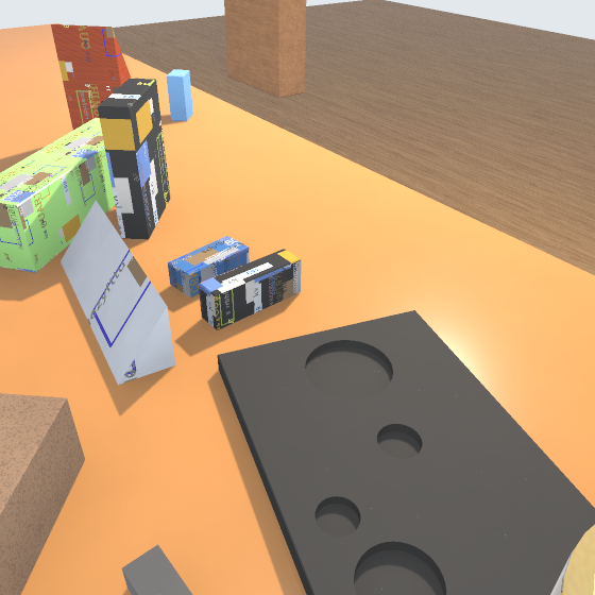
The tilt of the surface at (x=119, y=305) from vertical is 39 degrees.
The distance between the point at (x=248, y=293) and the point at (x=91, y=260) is 4.4 inches.
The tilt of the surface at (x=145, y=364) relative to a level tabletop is 90 degrees.
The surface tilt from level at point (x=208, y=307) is 90 degrees.
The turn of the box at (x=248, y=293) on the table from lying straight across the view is 40 degrees.
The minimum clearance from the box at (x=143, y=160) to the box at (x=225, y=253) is 2.5 inches.
